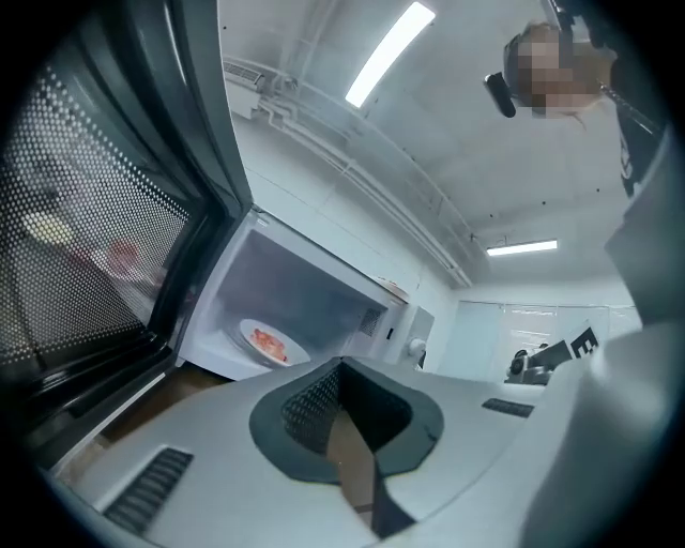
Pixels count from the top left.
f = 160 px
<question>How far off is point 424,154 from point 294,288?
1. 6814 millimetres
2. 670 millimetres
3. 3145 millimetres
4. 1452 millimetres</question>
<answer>3. 3145 millimetres</answer>
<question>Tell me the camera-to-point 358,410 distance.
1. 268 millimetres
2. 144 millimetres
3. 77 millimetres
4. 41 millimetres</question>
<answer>3. 77 millimetres</answer>
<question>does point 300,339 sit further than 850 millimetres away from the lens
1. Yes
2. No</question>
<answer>2. No</answer>
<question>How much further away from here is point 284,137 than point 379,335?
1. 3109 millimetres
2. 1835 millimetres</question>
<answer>2. 1835 millimetres</answer>
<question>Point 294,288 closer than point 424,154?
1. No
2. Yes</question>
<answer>2. Yes</answer>
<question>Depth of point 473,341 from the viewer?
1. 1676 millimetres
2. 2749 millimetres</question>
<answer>2. 2749 millimetres</answer>
